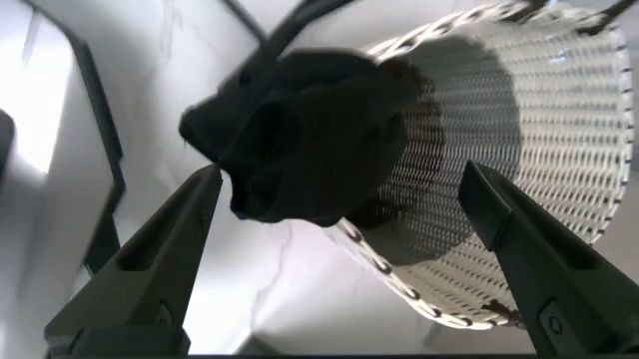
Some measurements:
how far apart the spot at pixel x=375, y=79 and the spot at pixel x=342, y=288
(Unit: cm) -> About 71.5 cm.
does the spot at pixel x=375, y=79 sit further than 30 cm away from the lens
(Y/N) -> N.
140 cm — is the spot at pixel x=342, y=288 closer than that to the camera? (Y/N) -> Y.
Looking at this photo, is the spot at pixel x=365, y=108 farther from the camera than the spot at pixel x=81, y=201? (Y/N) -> N.
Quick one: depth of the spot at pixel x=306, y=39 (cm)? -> About 64.7 cm.
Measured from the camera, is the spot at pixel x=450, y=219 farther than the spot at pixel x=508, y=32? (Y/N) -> Y.
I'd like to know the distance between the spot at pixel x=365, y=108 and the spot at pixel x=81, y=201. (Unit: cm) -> About 30.4 cm.
